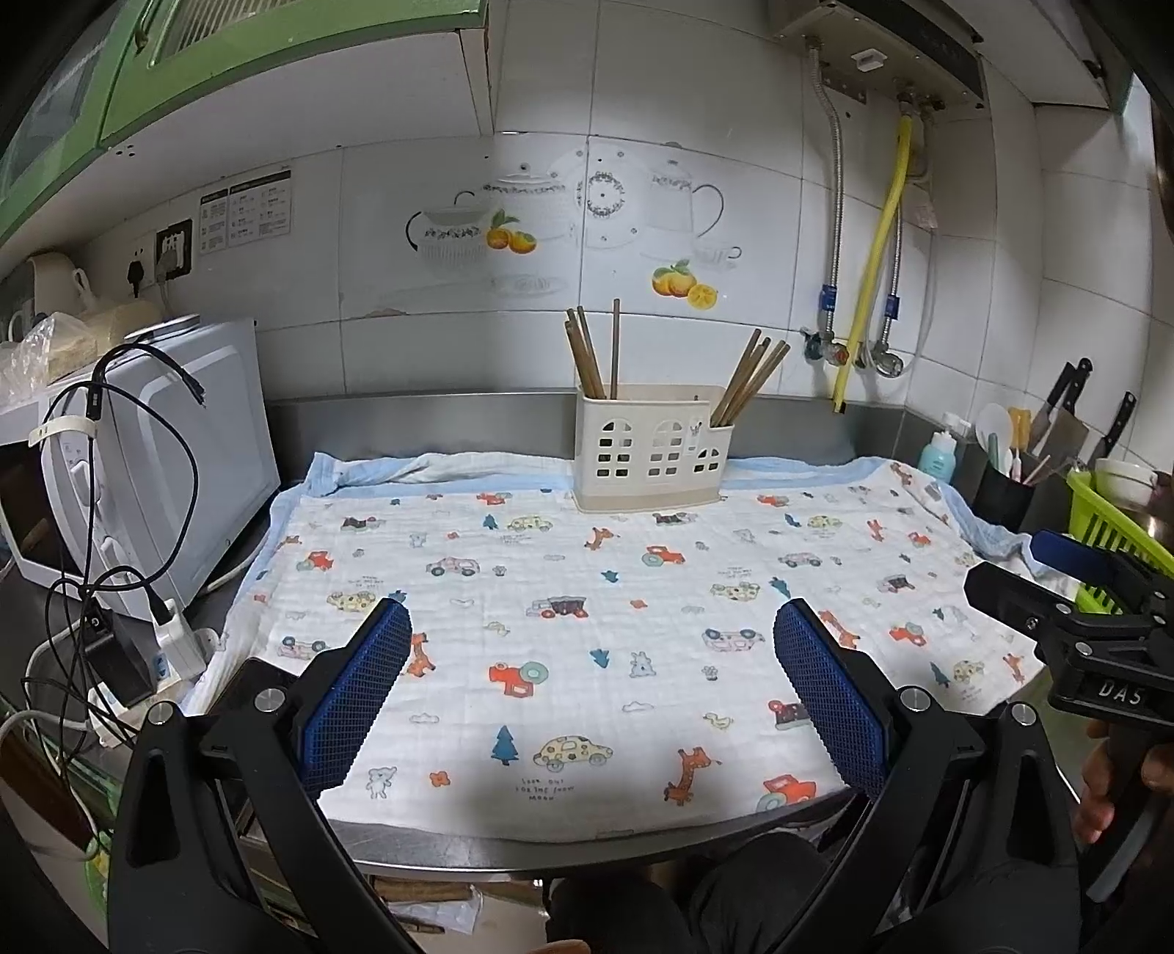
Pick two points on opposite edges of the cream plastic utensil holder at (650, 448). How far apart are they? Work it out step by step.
Real span ≈ 15.4 cm
Edge pixels: (653, 385), (653, 509)
Span in pixels = 509 − 385 = 124 px
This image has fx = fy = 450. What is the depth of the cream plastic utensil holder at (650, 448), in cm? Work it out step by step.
Depth = focal length × real span / span in pixels = 450 × 15.4 / 124 = 55.9 cm
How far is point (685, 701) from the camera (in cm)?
30.4
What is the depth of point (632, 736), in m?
0.28
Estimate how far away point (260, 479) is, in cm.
46.6
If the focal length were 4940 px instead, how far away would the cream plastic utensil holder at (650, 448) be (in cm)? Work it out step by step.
Depth = focal length × real span / span in pixels = 4940 × 15.4 / 124 = 613.5 cm
